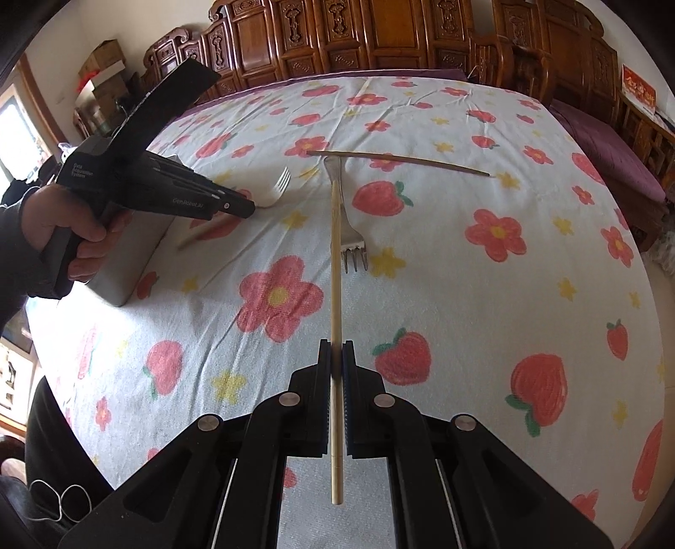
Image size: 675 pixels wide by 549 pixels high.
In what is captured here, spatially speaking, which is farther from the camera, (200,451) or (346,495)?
(346,495)

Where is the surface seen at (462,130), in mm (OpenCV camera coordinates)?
(169, -206, 272)

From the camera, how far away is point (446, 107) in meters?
0.32

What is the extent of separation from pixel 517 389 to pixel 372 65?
1277 millimetres

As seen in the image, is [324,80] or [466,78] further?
[466,78]

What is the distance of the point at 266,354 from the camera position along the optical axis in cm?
16.7

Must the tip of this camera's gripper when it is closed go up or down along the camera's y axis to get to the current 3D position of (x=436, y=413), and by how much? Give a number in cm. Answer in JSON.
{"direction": "down", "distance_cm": 3.7}

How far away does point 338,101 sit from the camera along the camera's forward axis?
1.238ft

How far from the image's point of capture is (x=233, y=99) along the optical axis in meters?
0.56

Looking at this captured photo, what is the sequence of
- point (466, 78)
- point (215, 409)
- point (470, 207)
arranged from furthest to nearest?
point (466, 78), point (470, 207), point (215, 409)

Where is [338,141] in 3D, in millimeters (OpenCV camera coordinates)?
(3, -180, 291)

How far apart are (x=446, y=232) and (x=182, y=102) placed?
212 millimetres

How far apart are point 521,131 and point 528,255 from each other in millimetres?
257

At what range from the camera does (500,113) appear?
0.30m

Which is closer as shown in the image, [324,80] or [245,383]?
[245,383]

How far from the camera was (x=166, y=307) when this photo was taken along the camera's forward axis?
206 mm

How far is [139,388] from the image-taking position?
0.17m

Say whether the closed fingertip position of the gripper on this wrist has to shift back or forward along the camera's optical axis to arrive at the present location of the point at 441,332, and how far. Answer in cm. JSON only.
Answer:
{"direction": "forward", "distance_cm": 2.4}

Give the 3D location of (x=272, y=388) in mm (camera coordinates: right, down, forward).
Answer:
(-41, 66, 154)

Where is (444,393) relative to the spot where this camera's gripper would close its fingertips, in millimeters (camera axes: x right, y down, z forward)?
(62, 27, 4)

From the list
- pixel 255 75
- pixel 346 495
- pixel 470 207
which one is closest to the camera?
pixel 346 495

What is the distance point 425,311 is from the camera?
162 mm

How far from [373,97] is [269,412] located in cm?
48.0

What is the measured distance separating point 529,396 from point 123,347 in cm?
34.5

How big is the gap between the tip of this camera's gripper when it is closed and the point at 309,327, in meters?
0.05

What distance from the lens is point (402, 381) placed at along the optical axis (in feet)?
0.47

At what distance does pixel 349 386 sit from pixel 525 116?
0.51 meters
